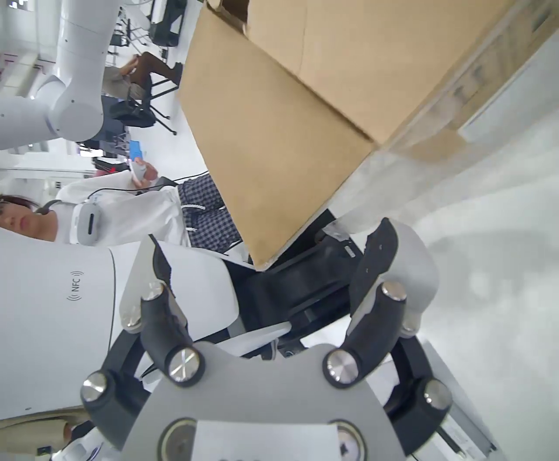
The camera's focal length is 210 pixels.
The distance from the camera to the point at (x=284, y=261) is 81 centimetres.
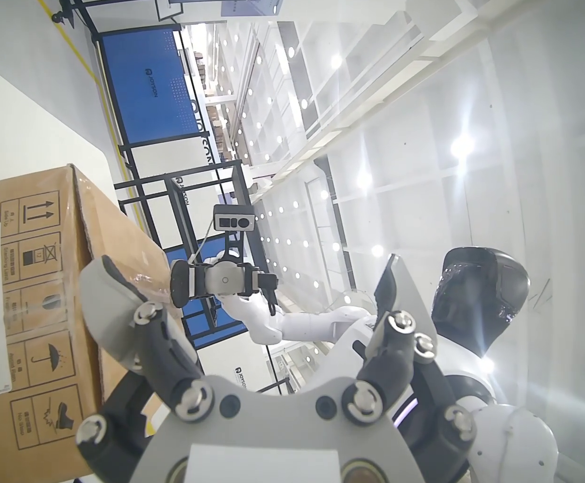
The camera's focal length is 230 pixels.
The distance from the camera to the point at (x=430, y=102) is 409 centimetres.
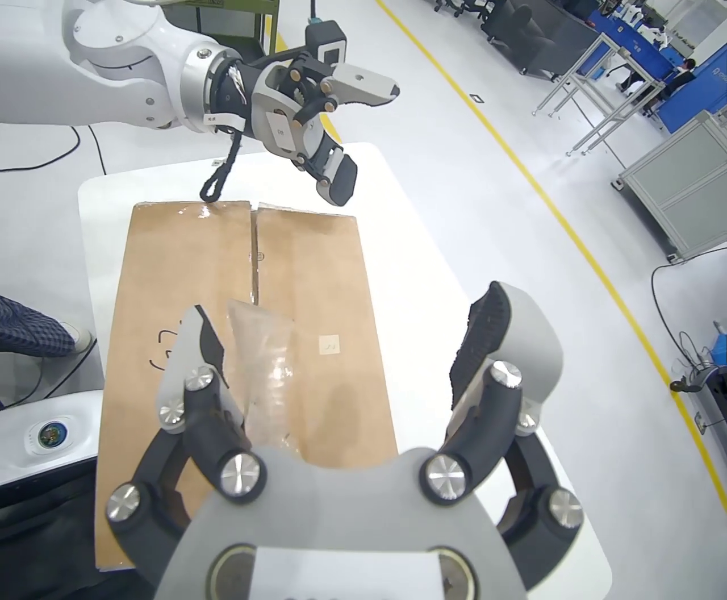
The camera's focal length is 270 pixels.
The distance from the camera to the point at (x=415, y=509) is 5 centimetres.
